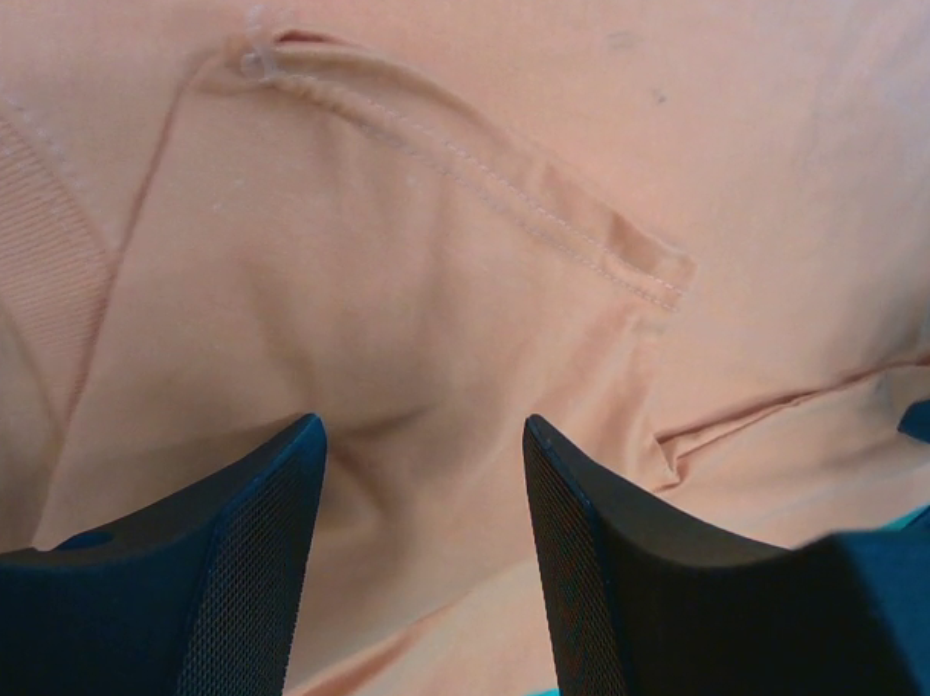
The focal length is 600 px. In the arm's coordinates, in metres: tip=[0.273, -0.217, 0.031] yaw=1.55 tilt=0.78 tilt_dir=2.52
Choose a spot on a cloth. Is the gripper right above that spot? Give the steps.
Cloth: pixel (429, 231)
Spot straight below the gripper: (395, 411)
Offset right in the image ~ 0.011 m
Offset up in the image ~ 0.047 m
Image right, in the arm's axes = (cos(yaw), sin(yaw)) = (cos(1.55), sin(1.55)) = (0.021, 1.000)
Image up, in the arm's axes = (-sin(yaw), cos(yaw)) = (-1.000, 0.021)
Move = offset right * image right + offset up * image up = 0.011 * (0.021, 1.000) + 0.047 * (-1.000, 0.021) = (-0.047, 0.012) m
New position = tip + move = (0.273, -0.217) + (-0.047, 0.012) = (0.226, -0.205) m
Distance to move = sqrt((-0.047)**2 + 0.012**2) = 0.049 m
Lined up (within 0.02 m)? 0.049 >= 0.02, so no
